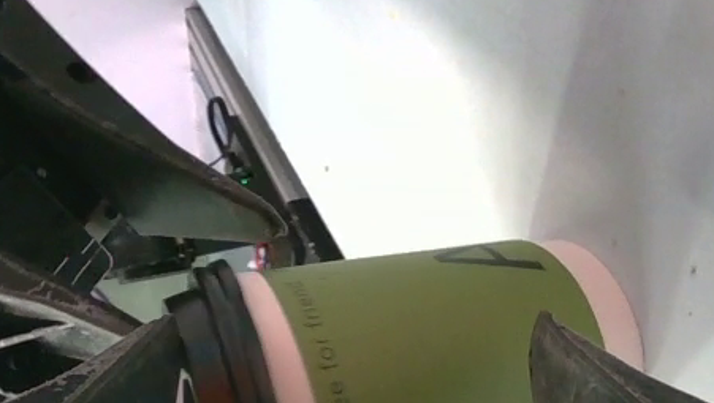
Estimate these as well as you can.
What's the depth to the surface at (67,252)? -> It's roughly 23.8 cm from the lens.
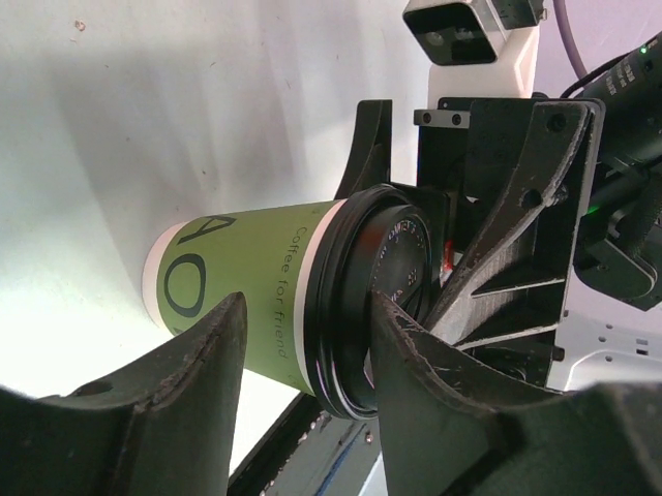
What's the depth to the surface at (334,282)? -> It's roughly 14.0 cm from the lens.
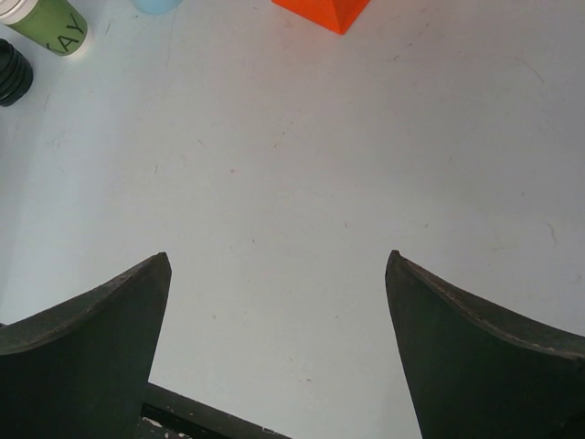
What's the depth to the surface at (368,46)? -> It's roughly 43.3 cm from the lens.
